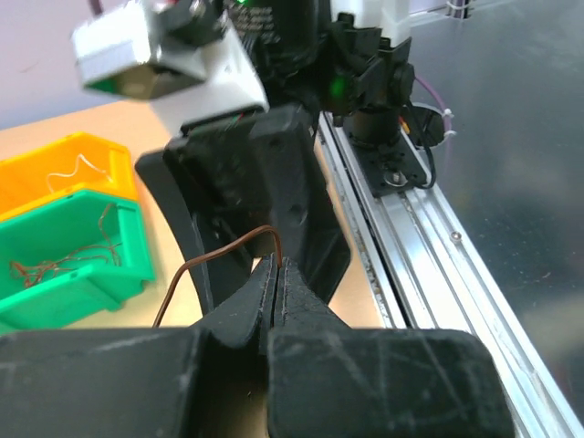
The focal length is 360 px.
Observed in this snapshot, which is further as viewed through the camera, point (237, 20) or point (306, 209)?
point (237, 20)

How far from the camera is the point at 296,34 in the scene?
0.205 meters

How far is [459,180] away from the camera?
430 mm

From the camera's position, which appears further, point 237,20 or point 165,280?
point 165,280

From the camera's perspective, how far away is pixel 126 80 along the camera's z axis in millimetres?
152

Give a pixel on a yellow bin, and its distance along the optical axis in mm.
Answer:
(73, 169), 495 mm

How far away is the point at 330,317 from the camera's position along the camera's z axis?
0.084 m

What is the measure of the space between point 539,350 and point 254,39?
1.106 feet

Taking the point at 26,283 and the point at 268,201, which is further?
the point at 26,283

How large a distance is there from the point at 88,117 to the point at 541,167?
0.718 meters

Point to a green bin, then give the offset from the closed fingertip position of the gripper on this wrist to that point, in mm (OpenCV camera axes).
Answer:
(64, 246), offset (-281, 12, 291)

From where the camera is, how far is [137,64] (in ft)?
0.463

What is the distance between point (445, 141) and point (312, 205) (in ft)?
1.173

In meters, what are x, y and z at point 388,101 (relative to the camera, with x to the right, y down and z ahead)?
(0.104, -0.136, 0.394)

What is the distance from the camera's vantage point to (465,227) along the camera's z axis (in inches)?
15.37

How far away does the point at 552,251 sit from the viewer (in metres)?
0.359

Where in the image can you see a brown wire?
(222, 250)

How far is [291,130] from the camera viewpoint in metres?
0.156

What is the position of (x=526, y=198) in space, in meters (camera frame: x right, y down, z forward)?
(0.262, -0.029, 0.401)

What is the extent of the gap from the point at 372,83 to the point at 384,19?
8.7 cm
